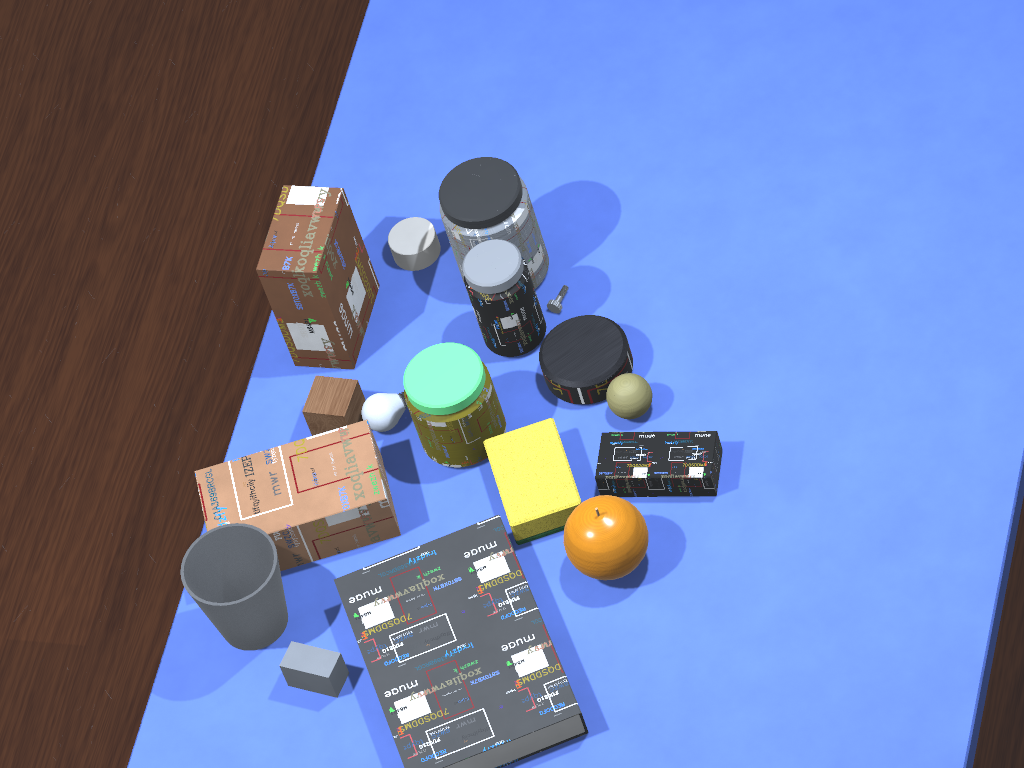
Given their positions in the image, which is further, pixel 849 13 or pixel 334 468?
pixel 849 13

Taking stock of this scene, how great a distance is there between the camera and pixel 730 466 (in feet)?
12.964

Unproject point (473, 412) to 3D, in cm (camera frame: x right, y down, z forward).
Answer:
(-3.5, 2.6, 395.4)

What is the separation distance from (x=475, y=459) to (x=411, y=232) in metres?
0.280

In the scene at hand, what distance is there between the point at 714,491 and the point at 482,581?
9.02 inches

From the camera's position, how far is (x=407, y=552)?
3926 millimetres

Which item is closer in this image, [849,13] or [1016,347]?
[1016,347]

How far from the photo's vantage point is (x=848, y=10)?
4257mm

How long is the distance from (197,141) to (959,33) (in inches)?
55.33

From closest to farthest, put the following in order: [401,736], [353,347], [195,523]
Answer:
[401,736] → [353,347] → [195,523]

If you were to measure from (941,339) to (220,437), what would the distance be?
1.300 metres

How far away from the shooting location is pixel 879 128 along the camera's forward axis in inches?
163.69

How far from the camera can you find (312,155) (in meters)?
5.291

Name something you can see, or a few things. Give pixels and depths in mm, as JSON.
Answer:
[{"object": "jar", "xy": [452, 404], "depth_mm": 3939}, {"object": "bolt", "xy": [555, 303], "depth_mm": 4092}]

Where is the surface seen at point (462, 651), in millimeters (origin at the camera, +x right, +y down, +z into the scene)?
(-44, 239, 3847)

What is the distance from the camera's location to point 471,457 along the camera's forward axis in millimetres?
3997

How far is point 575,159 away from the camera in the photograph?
4214mm

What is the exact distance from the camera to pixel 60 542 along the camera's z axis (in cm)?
500.9
